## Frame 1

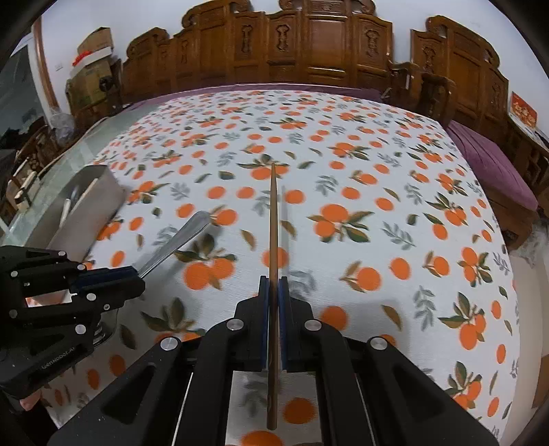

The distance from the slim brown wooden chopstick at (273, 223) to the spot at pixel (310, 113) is 306 millimeters.
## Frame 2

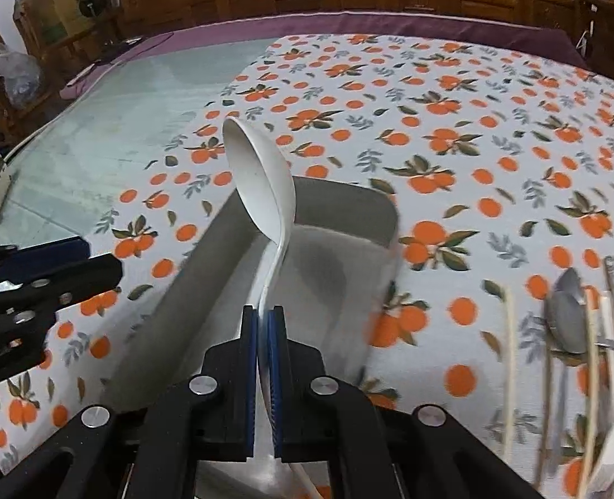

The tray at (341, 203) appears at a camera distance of 240 millimeters.
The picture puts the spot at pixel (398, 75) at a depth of 420 millimeters.
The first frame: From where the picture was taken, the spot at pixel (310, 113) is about 359 millimeters away.
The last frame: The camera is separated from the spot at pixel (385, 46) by 493 millimeters.
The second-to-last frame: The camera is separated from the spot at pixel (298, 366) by 67 millimeters.
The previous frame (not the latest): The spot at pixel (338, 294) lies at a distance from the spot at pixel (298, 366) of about 91 millimeters.
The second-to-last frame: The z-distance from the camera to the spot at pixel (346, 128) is 312 millimeters.
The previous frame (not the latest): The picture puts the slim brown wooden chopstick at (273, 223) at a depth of 163 millimeters.
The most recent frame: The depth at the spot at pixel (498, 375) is 186 millimeters.
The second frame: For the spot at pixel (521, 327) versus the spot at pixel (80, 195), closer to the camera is the spot at pixel (521, 327).
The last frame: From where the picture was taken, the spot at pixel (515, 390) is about 177 millimeters away.
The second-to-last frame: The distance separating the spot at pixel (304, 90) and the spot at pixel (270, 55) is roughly 373 millimeters.
